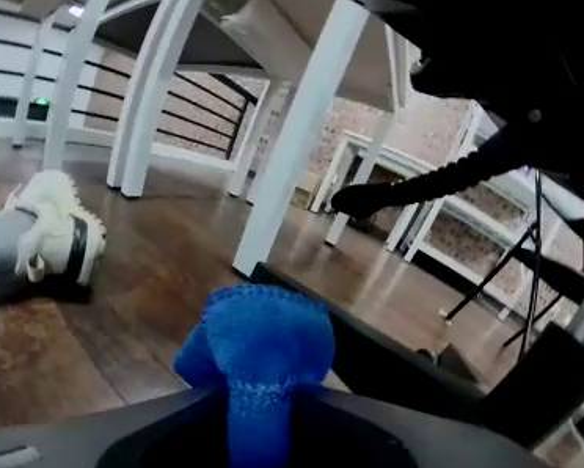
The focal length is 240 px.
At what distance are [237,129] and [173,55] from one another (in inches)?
95.99

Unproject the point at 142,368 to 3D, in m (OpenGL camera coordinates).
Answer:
(-0.162, -0.145, -0.202)

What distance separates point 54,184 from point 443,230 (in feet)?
9.016

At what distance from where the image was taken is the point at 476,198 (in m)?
2.120

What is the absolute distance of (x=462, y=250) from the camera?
219.0cm

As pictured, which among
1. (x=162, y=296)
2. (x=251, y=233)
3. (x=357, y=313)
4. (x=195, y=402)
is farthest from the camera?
(x=357, y=313)

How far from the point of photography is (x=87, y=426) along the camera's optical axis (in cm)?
3.3

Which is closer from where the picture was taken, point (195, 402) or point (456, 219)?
point (195, 402)

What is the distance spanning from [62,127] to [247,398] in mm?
834

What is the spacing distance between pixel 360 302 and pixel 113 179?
2.873 feet

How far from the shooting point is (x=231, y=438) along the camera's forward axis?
75 millimetres

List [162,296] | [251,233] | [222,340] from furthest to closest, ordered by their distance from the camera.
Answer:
[251,233]
[162,296]
[222,340]

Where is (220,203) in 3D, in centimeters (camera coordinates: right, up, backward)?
(-31.7, 14.2, -103.6)

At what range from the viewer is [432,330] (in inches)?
27.54

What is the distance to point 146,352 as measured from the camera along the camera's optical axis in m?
0.225

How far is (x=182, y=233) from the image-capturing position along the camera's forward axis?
0.580 metres

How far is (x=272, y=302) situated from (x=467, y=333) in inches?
43.32

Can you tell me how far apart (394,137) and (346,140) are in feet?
2.403

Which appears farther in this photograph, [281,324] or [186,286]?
[186,286]

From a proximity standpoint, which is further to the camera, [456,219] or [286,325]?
[456,219]

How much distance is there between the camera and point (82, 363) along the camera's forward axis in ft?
0.551

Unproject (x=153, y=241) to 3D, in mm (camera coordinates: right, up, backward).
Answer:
(-310, -10, -478)

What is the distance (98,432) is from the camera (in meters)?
0.032
